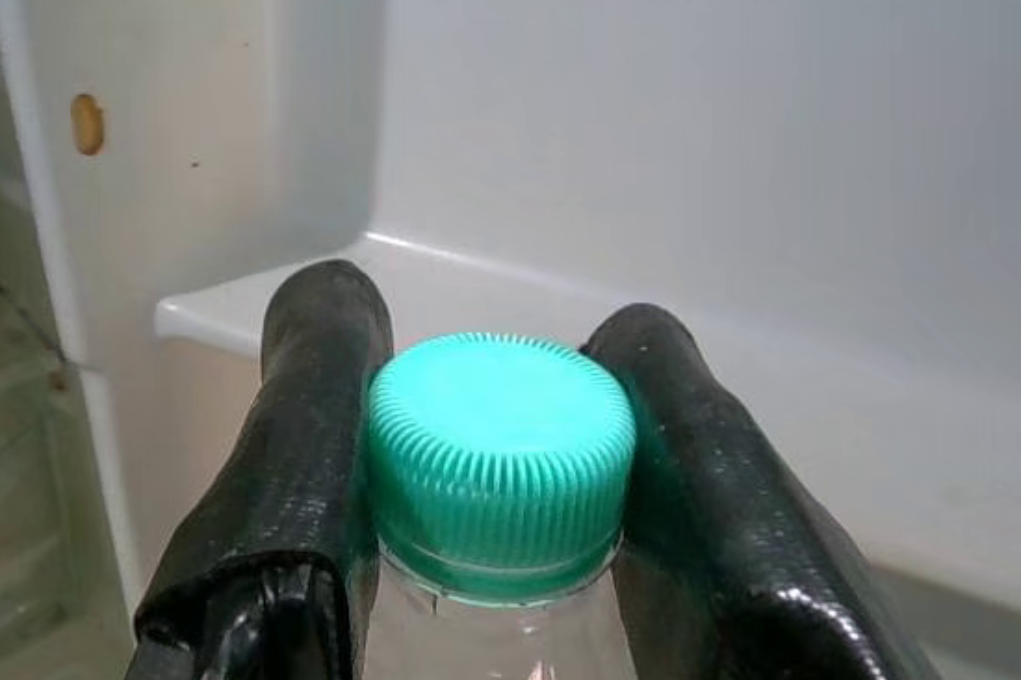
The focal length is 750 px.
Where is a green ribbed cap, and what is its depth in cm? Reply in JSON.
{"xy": [504, 435], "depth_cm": 7.1}
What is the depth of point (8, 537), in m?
0.47
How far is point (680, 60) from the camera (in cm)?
17.6
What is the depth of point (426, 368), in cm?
8.0
